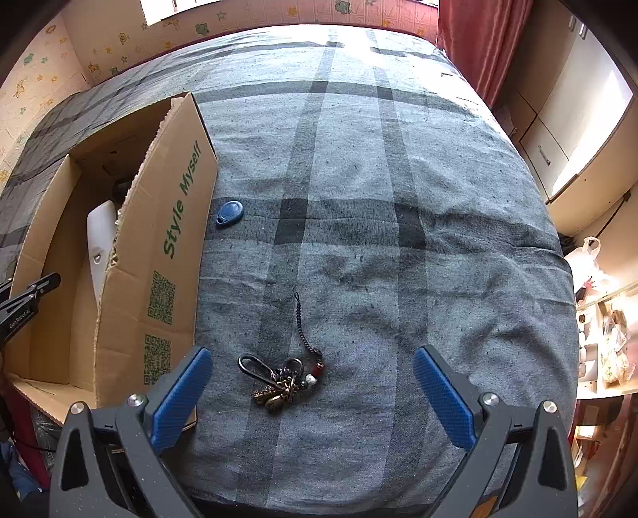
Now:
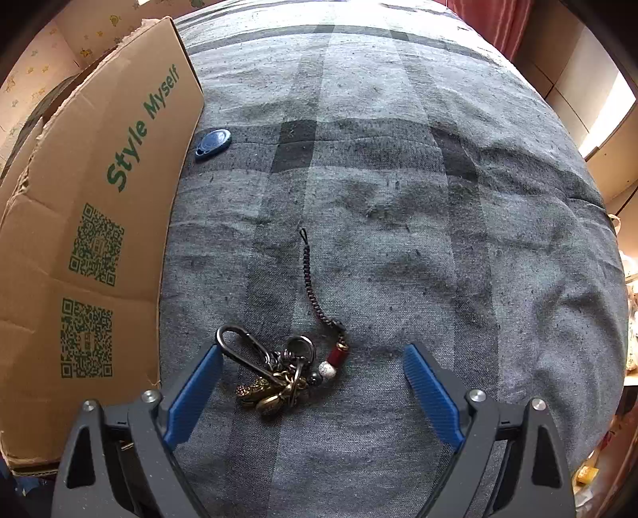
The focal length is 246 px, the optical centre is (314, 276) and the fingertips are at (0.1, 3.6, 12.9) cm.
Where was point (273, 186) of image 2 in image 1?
[276, 256]
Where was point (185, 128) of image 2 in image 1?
[206, 196]
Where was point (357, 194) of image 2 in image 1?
[333, 265]
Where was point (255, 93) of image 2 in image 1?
[259, 165]
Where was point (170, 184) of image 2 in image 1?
[198, 245]
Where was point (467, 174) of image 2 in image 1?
[416, 244]
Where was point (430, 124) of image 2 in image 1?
[394, 200]
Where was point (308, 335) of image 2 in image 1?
[299, 358]
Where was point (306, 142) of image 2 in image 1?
[300, 219]
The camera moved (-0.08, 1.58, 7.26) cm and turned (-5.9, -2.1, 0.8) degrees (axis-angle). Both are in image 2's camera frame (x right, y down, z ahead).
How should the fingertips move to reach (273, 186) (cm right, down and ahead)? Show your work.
Same point in image 1: (276, 256)
Lens distortion: too large to triangulate
Depth by eye ≈ 14.4 cm
Right of the camera ≈ -2.5 cm
Down from the camera ≈ -5.6 cm
From the fingertips = (right, down, depth) - fingertips = (-2.5, -5.6, 14.4) - (0.1, 3.6, 12.9) = (-2.6, -9.2, 1.5) cm
Would the fingertips close on that exact spot? no
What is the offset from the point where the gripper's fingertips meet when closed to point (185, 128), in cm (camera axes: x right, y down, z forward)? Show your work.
Same point in image 1: (206, 196)
Lens distortion: too large to triangulate
Depth by eye ≈ 15.5 cm
Right of the camera ≈ -10.7 cm
Down from the camera ≈ -12.2 cm
From the fingertips = (right, down, depth) - fingertips = (-10.7, -12.2, 15.5) - (0.1, 3.6, 12.9) = (-10.8, -15.8, 2.6) cm
Would the fingertips close on that exact spot? no
